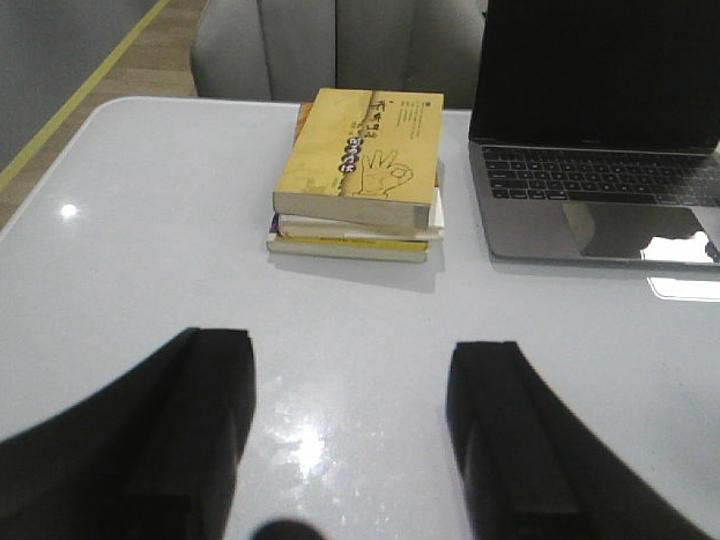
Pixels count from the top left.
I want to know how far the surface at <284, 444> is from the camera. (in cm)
roughly 40.3 centimetres

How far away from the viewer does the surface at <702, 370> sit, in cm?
roughly 46.2 centimetres

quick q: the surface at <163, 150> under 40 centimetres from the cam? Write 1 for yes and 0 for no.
0

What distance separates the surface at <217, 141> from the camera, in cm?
roughly 69.1 centimetres

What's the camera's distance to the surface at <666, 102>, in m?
roughly 0.660 metres

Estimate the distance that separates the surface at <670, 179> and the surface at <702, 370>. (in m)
roughly 0.268 metres

